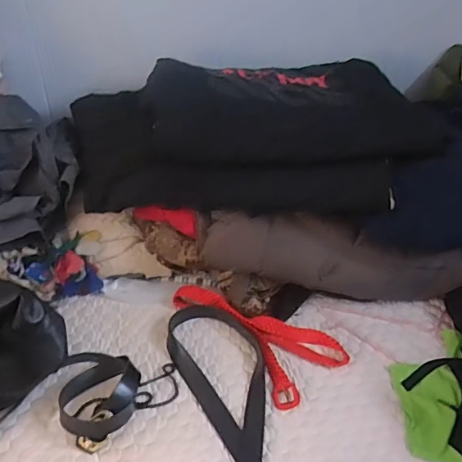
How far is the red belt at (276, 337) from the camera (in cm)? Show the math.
Edges: (182, 285), (300, 402)
Actual size ~ 29.7 cm
Size in the image = sqrt((300 - 182)**2 + (402 - 285)**2) = 166 px
Focal length ~ 490 px
Depth = focal length * actual size / size in the image = 490 * 29.7 / 166 = 87.7 cm
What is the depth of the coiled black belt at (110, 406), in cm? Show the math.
Edges: (91, 352), (91, 453)
Actual size ~ 15.6 cm
Size in the image = 453 - 352 = 101 px
Depth = focal length * actual size / size in the image = 490 * 15.6 / 101 = 75.7 cm
